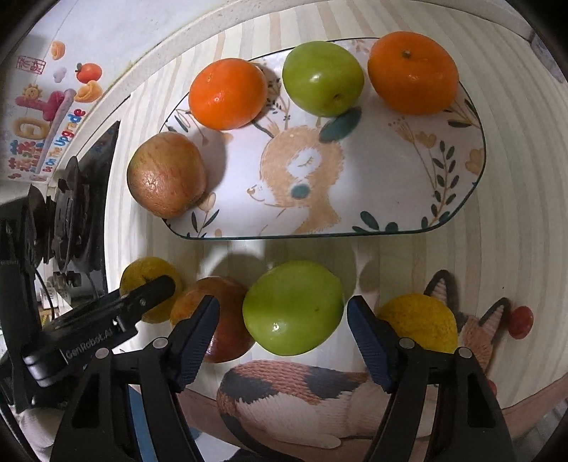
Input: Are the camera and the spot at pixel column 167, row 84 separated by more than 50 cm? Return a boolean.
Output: False
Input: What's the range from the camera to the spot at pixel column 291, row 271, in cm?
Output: 11.6
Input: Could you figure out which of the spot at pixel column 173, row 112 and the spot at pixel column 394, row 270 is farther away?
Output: spot at pixel column 173, row 112
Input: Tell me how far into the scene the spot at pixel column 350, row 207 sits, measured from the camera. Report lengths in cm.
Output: 13.2
